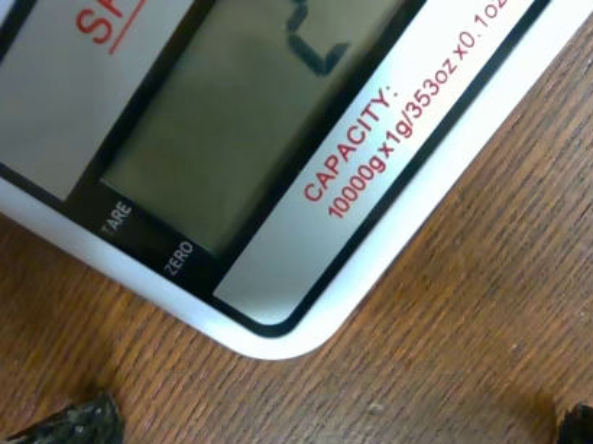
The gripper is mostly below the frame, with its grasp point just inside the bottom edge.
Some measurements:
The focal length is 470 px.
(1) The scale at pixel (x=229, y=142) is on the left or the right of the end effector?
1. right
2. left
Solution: 2.
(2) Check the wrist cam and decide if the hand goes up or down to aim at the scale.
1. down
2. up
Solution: 2.
